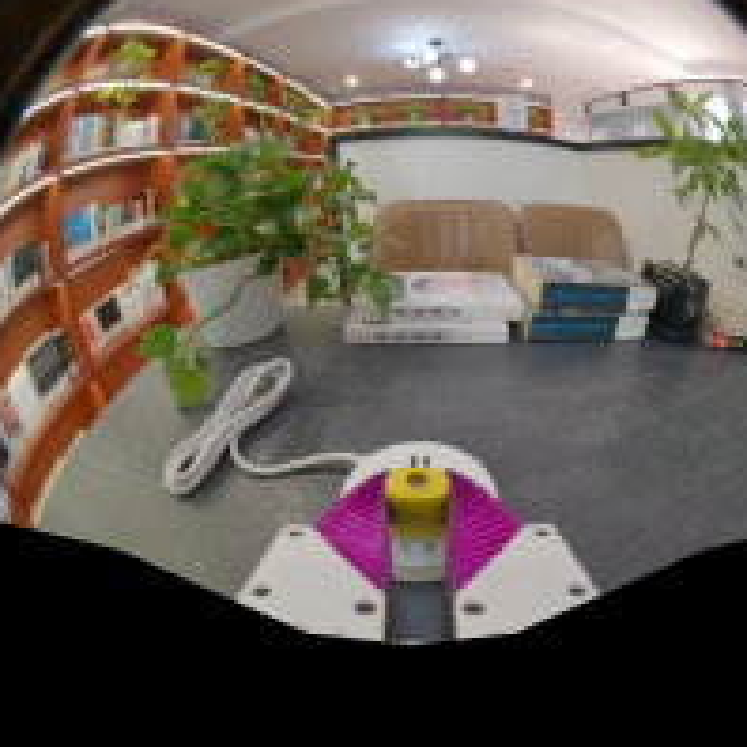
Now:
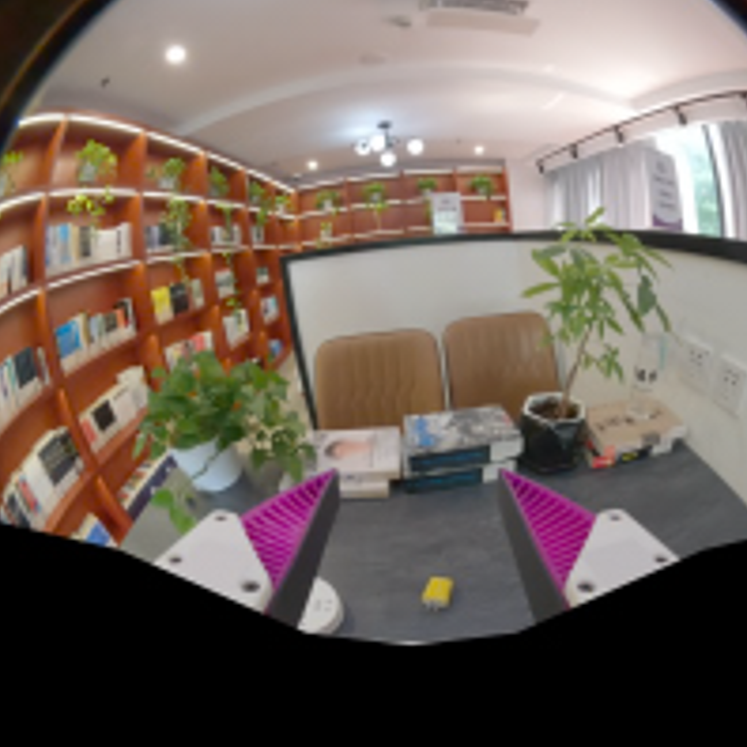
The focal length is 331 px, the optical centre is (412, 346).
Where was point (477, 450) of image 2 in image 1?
[615, 292]
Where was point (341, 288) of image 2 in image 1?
[394, 172]
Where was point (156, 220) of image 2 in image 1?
[188, 115]
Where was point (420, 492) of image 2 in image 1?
[544, 342]
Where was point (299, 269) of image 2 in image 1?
[350, 149]
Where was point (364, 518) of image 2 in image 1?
[481, 367]
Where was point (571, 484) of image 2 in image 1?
[698, 356]
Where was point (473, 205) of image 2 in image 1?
hidden
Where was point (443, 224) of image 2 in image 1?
[506, 124]
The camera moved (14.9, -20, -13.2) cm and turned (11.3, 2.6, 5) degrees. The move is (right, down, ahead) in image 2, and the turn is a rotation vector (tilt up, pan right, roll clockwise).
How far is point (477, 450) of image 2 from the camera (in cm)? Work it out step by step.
Match in image 1: (615, 292)
Lens distortion: too large to triangulate
Depth by eye ≈ 54.5 cm
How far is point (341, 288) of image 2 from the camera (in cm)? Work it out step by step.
Match in image 1: (394, 172)
Lens distortion: too large to triangulate
Depth by eye ≈ 156.4 cm
